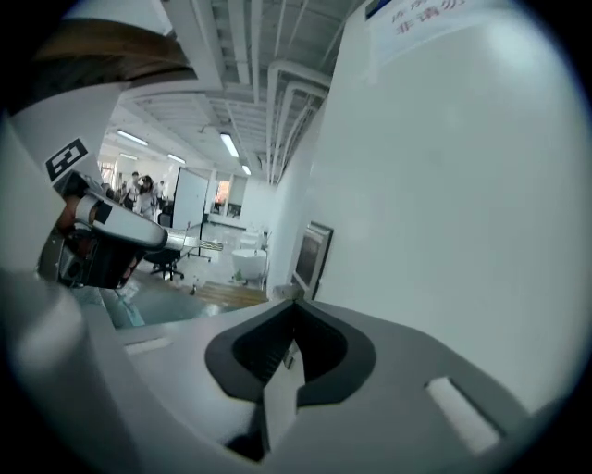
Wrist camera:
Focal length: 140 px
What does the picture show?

A fisheye view from a gripper with dark fingers beside a large pale panel, with a robotic arm and a bright office-like room beyond.

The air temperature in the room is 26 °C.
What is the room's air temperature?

The room's air temperature is 26 °C.

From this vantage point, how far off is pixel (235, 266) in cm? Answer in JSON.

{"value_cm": 241.1}

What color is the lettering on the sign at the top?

Red

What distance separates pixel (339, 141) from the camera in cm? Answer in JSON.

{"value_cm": 21.0}

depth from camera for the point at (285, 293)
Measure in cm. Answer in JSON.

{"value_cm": 22.3}

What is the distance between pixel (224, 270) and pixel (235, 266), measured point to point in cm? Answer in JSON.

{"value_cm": 34.7}

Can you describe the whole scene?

A gripper with black fingers is in the foreground, next to a large pale surface that fills the right side. On the left is another robotic arm near a black and white square marker. Behind it is a bright room with ceiling lights, exposed pipes, a whiteboard, a chair and some people.

